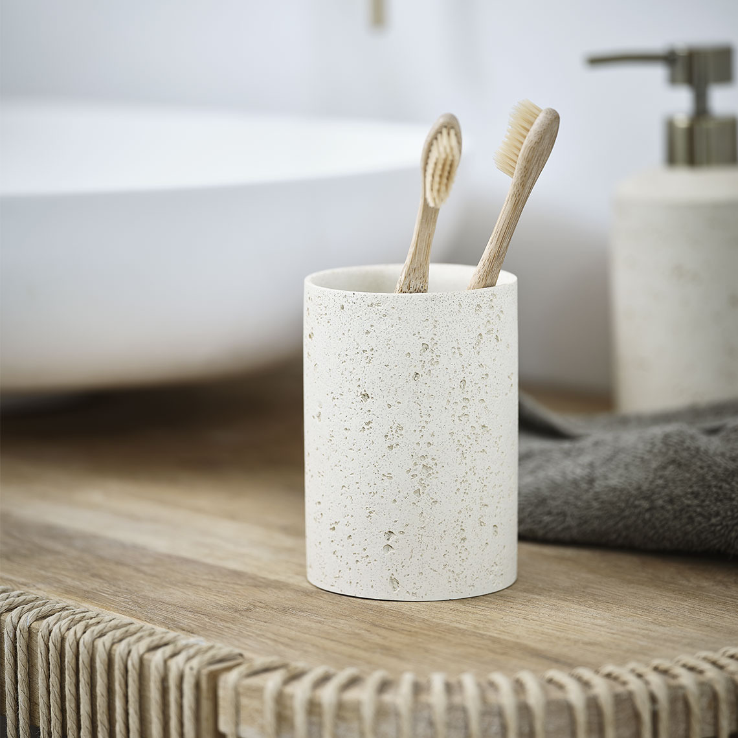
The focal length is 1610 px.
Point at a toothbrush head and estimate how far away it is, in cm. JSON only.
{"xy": [441, 159], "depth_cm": 52.9}
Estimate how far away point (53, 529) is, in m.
0.682
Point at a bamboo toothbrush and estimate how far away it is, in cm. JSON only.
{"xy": [524, 177], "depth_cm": 54.5}
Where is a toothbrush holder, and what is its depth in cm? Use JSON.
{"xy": [410, 432], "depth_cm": 55.7}
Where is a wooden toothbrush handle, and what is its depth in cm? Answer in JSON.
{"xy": [499, 241], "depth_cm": 55.9}
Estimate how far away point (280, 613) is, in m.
0.571
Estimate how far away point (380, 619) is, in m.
0.561
